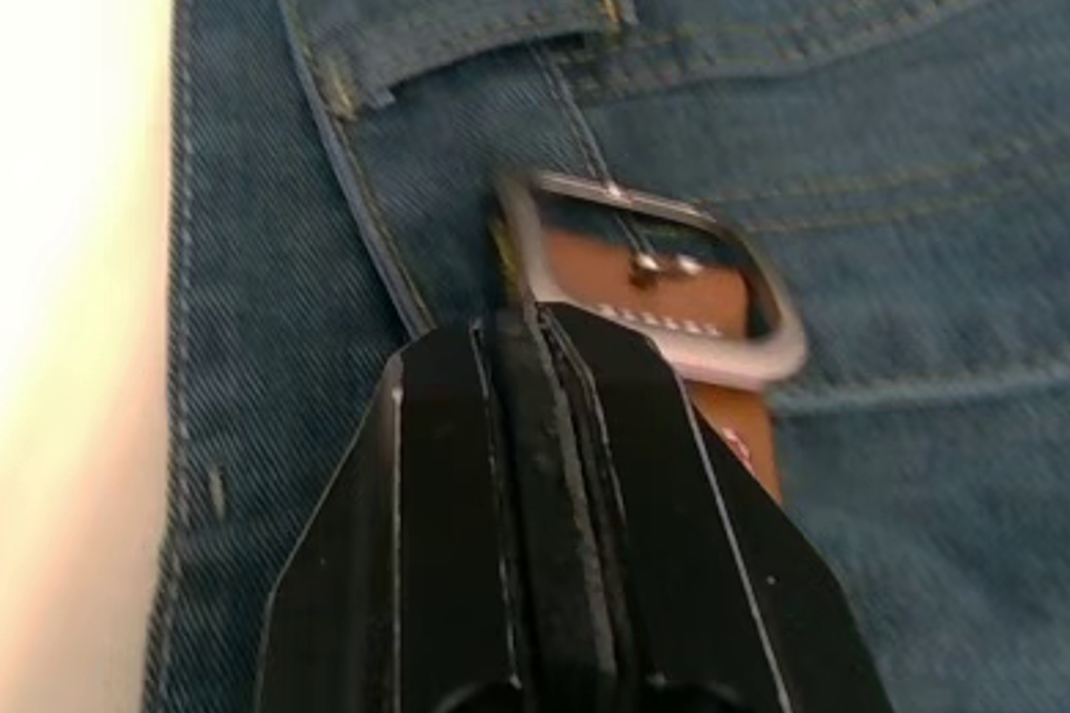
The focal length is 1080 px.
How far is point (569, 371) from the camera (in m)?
0.076
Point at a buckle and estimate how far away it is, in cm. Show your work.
Position in the image: (706, 355)
Edge pixels: (498, 192), (805, 351)
Apparent size = √((805 − 498)² + (351 − 192)²) = 346 px
Actual size ≈ 3.6 cm
Depth = focal length × actual size / apparent size = 1080 × 3.6 / 346 = 11.2 cm
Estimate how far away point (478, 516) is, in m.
0.063
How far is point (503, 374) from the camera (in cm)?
7.6
